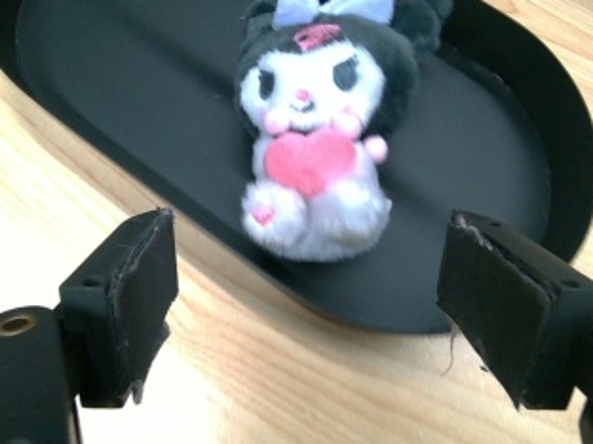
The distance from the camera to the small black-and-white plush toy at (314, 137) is 14.5 cm.
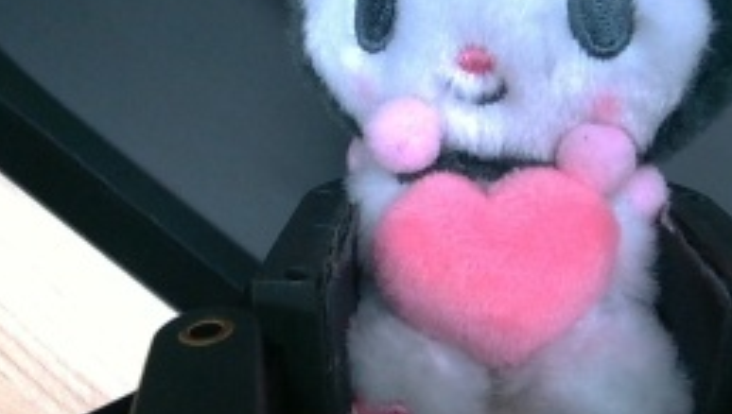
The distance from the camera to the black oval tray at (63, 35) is 15.7 cm.
